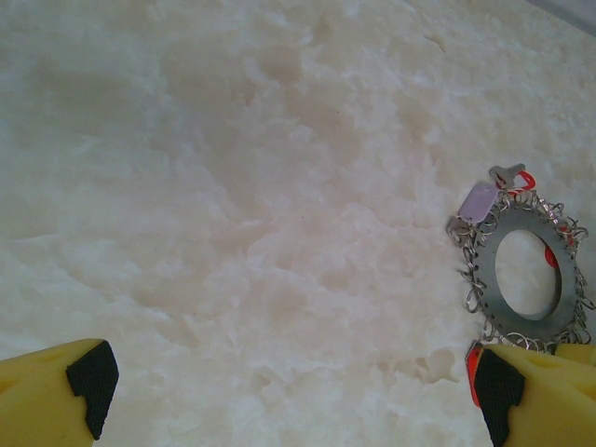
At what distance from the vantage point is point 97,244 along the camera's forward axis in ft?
0.741

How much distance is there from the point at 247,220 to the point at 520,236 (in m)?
0.276

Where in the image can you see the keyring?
[521, 328]

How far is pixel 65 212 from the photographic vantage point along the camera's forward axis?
0.223 metres

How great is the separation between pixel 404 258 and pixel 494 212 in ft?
0.386

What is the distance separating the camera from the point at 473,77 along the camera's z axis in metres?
0.378

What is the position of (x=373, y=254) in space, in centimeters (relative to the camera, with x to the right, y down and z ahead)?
(6.6, 2.3, 29.6)

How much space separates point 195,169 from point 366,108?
0.528 ft

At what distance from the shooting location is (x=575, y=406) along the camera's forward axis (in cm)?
6.3

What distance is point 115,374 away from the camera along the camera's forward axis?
9.6 cm

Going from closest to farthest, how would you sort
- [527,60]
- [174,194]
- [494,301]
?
[174,194] < [494,301] < [527,60]

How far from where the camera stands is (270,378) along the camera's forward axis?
248 millimetres

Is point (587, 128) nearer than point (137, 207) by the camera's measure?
No

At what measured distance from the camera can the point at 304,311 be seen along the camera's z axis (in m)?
0.266

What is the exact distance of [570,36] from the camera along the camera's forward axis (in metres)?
0.457

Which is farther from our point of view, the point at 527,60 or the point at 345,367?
the point at 527,60

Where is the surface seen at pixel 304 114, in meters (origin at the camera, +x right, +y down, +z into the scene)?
(0.011, -0.091, 0.297)

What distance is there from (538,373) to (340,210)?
0.224 m
